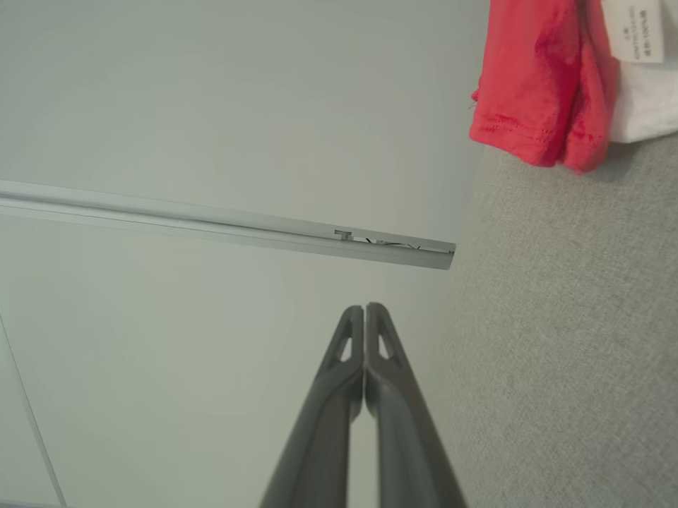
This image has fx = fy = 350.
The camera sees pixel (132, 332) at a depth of 837 millimetres.
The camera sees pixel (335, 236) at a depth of 733 millimetres.
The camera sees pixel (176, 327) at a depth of 826 millimetres.
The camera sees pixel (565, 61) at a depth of 168 millimetres.
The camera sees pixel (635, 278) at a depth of 147 millimetres.
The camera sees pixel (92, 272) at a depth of 787 millimetres.
